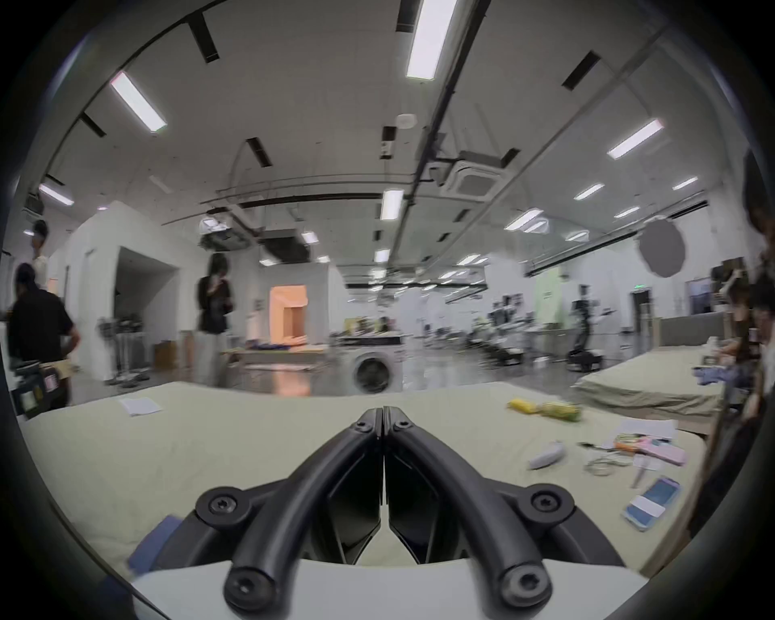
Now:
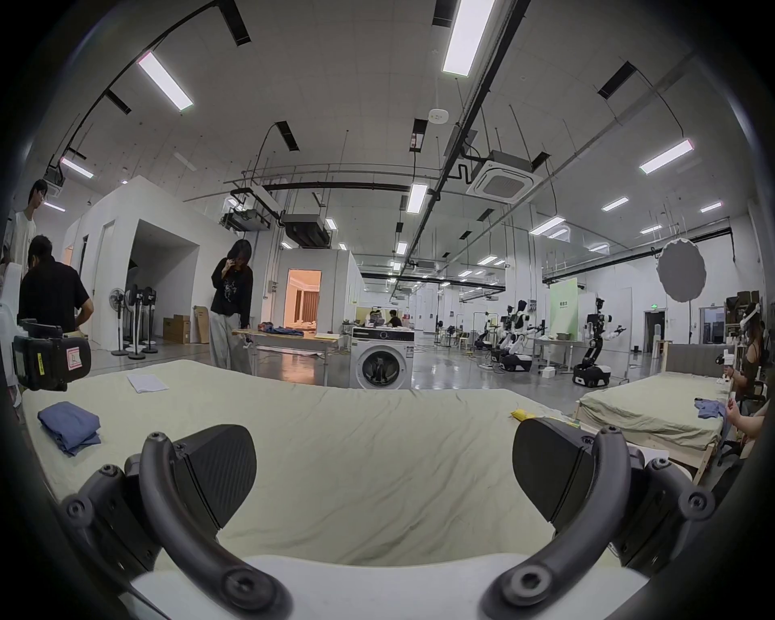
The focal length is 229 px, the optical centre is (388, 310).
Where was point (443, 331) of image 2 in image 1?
[431, 334]
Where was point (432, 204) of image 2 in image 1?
[407, 209]
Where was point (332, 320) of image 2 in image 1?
[321, 333]
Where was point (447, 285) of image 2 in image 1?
[431, 288]
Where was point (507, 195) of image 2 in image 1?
[481, 193]
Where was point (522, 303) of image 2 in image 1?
[506, 298]
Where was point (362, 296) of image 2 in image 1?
[348, 307]
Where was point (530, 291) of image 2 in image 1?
[514, 285]
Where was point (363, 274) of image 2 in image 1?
[347, 285]
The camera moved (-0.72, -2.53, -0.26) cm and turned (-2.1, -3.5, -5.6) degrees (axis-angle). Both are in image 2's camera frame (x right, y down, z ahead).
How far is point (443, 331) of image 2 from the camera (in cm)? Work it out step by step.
Match in image 1: (431, 334)
Lens distortion: small
Without the rotation = (431, 334) rotated by (2.1, 3.5, 5.6) degrees = (443, 331)
Disparity in x = 443 - 443 = 0 px, too small to triangulate
Depth by eye ≈ 808.9 cm
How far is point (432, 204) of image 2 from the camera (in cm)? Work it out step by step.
Match in image 1: (407, 209)
Lens distortion: too large to triangulate
Depth by eye ≈ 486.2 cm
